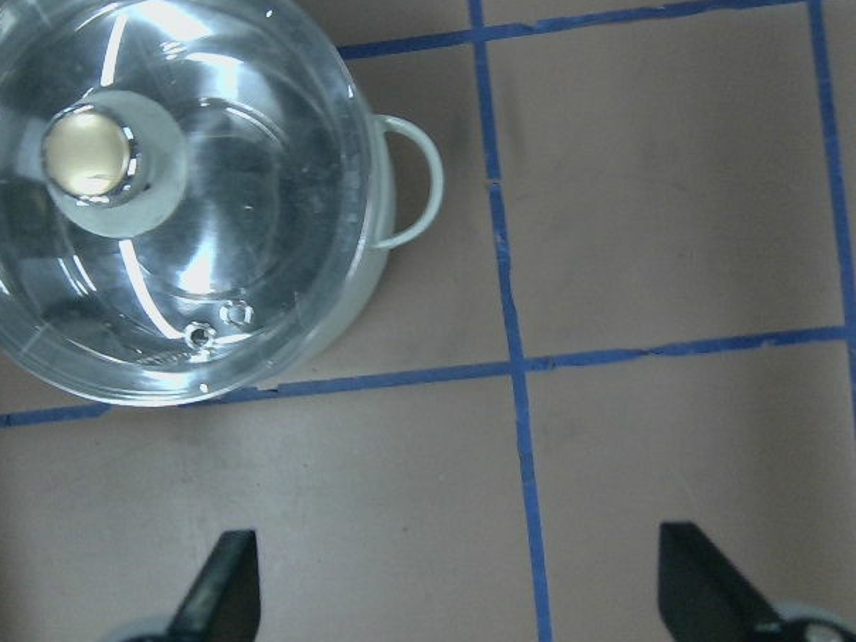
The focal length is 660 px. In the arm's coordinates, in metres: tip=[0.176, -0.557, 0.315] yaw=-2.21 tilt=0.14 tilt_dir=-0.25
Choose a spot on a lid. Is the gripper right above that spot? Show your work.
Lid: pixel (162, 182)
Spot straight below the gripper: (448, 397)
Gap right in the picture ≈ -0.130 m
Gap up in the picture ≈ 0.120 m
Picture right, in the arm's axes = (cos(yaw), sin(yaw)) = (cos(-2.21), sin(-2.21)) = (-0.597, -0.803)
Picture up, in the arm's axes = (-sin(yaw), cos(yaw)) = (0.803, -0.597)
Move = gap right × picture right + gap up × picture up = -0.130 × (-0.597, -0.803) + 0.120 × (0.803, -0.597) = (0.174, 0.033) m
Goal = tip + move = (0.176, -0.557) + (0.174, 0.033) = (0.350, -0.524) m
Distance to move = √(0.174² + 0.033²) = 0.177 m
Lined up (within 0.02 m)? 0.177 ≥ 0.02, so no
